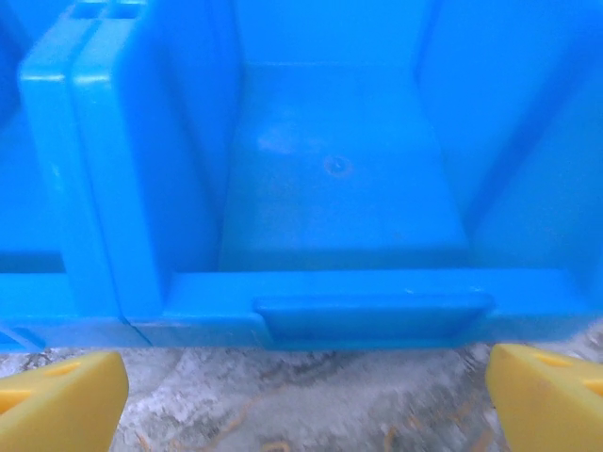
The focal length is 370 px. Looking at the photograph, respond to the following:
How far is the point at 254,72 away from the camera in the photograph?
10.76 inches

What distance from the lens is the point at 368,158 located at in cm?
22.2

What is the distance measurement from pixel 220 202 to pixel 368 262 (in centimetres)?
8.1

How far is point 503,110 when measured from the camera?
156 millimetres

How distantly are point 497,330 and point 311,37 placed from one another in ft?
0.751

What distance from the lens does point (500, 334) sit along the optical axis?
0.130 meters

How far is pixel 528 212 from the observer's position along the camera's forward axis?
0.139m

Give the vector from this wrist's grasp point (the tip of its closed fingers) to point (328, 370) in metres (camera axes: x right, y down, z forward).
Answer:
(0.010, 0.025, 0.060)

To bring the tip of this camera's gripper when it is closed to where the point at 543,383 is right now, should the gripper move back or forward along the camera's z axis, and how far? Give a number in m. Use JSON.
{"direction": "back", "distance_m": 0.020}

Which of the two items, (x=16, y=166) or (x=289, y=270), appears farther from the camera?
(x=16, y=166)

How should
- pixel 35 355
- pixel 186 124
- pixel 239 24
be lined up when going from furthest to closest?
pixel 239 24, pixel 35 355, pixel 186 124

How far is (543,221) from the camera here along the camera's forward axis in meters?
0.131

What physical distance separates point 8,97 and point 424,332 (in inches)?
11.41

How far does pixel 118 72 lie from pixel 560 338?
0.537 ft

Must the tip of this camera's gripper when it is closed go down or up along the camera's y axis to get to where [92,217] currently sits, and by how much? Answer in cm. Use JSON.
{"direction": "up", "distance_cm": 3.8}

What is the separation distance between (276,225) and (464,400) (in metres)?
0.115

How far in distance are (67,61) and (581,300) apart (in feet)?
0.516

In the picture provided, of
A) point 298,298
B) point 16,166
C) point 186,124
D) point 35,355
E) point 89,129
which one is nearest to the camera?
point 89,129

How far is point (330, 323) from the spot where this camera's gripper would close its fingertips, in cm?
3.0

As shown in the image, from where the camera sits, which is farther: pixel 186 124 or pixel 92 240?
pixel 186 124

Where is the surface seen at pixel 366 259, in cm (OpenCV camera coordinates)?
(3.1, 1.6, 18.2)

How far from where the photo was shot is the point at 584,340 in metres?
0.162

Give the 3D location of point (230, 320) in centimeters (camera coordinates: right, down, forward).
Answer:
(-2.3, 2.9, 11.5)

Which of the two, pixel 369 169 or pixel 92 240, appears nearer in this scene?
pixel 92 240

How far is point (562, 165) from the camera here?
12.3 centimetres

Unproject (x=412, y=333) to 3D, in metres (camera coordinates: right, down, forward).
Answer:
(0.039, 0.038, 0.131)

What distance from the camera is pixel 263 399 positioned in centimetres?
14.7
